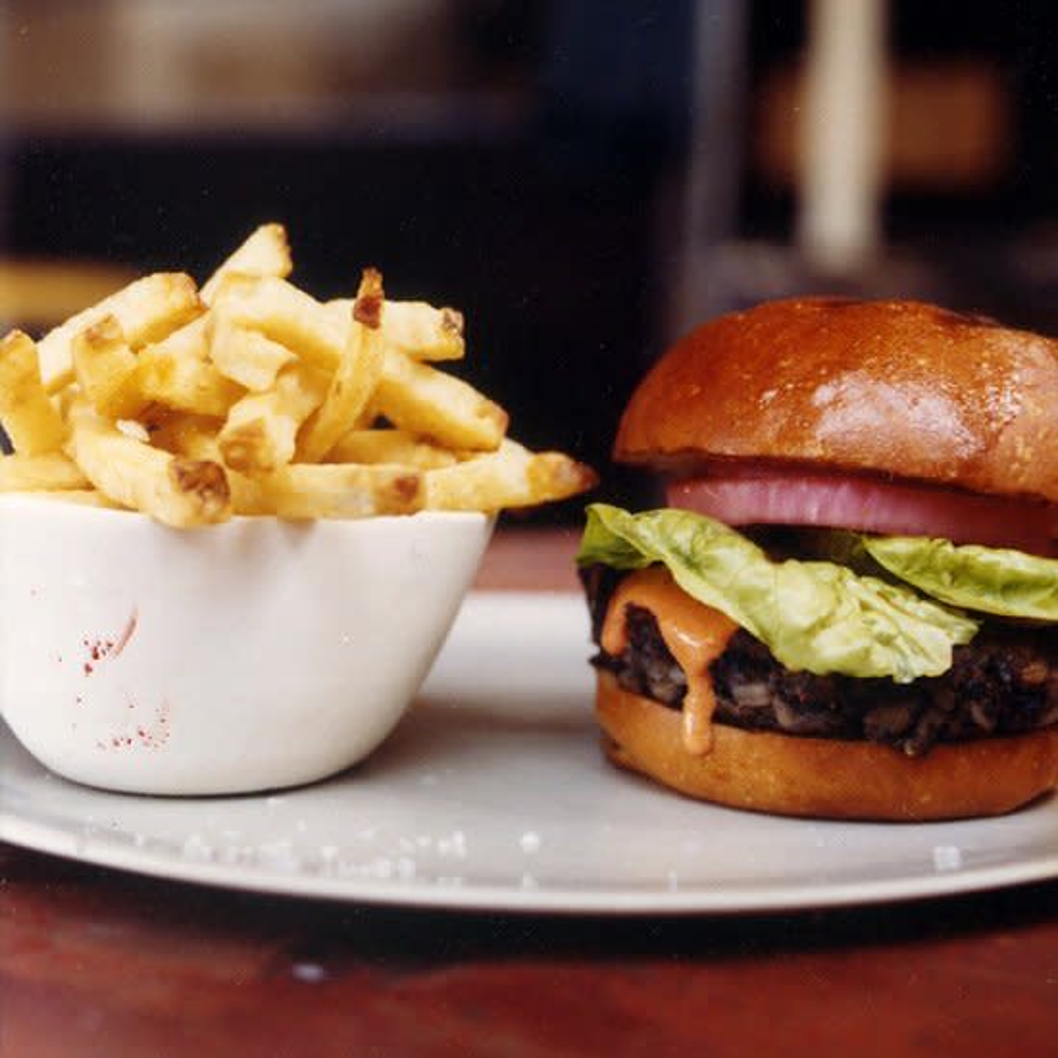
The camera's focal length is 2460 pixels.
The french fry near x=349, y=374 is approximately 0.8 cm in width.
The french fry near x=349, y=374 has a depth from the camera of 50.4 cm.
